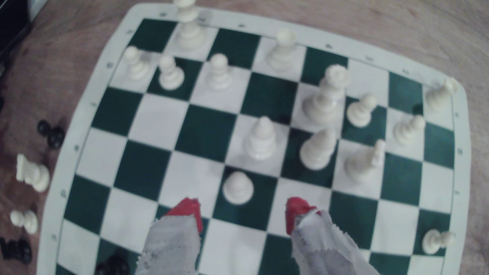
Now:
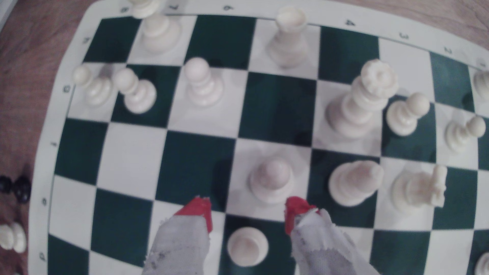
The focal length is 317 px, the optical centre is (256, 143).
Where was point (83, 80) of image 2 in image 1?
[132, 58]
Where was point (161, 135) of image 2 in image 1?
[184, 107]
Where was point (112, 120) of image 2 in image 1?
[147, 92]
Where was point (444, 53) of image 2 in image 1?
[401, 74]
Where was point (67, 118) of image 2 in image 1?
[108, 87]
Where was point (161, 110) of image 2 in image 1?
[186, 89]
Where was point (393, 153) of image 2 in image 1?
[349, 137]
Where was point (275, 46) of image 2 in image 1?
[272, 56]
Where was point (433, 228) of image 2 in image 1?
[381, 197]
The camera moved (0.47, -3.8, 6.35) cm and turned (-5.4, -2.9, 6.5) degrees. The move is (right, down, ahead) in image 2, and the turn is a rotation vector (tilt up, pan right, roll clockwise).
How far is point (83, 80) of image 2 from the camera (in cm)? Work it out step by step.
Match in image 1: (132, 58)
Lens distortion: too large to triangulate
Estimated depth ≈ 14.0 cm
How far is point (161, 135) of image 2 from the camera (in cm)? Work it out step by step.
Match in image 1: (184, 107)
Lens distortion: small
Without the rotation = (184, 107) rotated by (5.4, 2.9, -6.5) degrees = (194, 84)
Shift in y = 84 − 135 = -51 px
Pixels from centre = 84 − 143 = -59 px
Depth = (focal length × move down − pixels from centre × move ahead) ÷ shift = (317 × (-3.8) − (-59) × 6.35) ÷ (-51) = (-1204.6 − (-374.65)) ÷ (-51) = -829.95 ÷ (-51) = 16.3 cm
